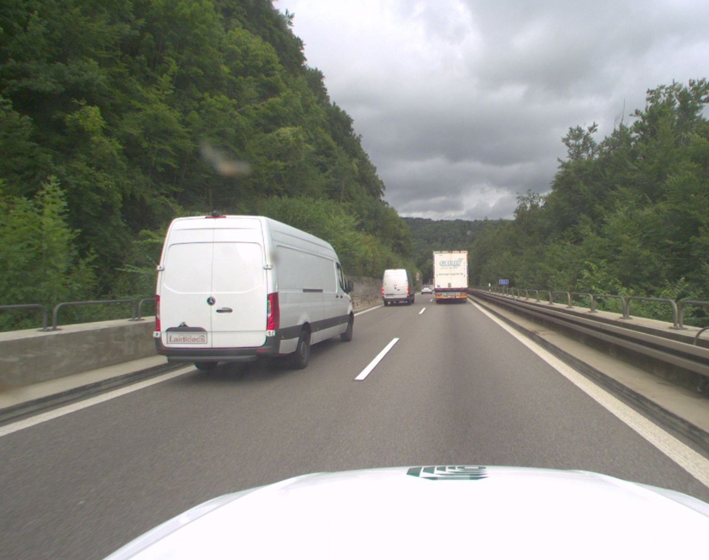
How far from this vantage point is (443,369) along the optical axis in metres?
8.34

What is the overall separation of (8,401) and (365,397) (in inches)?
169

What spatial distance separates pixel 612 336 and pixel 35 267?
41.8 feet

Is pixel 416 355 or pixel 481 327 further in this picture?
pixel 481 327

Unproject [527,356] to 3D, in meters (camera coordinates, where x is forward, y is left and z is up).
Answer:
(9.47, -3.57, -1.55)

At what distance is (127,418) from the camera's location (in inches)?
254

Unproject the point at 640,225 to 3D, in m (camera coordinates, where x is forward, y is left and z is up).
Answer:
(24.41, -15.80, 2.98)

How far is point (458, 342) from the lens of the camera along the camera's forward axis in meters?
12.0

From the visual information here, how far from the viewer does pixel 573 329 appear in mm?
11063

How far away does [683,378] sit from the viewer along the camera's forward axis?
18.5 ft

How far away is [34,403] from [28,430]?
89cm

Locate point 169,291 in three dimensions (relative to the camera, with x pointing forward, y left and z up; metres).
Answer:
(6.79, 2.30, -0.15)

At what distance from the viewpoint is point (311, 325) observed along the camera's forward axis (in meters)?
9.80

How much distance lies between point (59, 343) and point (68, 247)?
18.3 ft

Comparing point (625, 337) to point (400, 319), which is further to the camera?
point (400, 319)

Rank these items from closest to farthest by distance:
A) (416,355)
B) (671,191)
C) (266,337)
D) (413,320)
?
(266,337) < (416,355) < (413,320) < (671,191)

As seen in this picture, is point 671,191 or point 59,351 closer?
point 59,351

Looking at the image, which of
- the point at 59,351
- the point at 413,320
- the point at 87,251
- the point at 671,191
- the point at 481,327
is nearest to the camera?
the point at 59,351

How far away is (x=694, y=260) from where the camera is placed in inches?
762

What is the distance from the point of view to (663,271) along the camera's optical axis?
67.3 ft

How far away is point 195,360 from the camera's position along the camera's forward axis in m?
6.68

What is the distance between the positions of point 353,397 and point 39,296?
8.94m

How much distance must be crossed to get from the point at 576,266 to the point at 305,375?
26468 mm
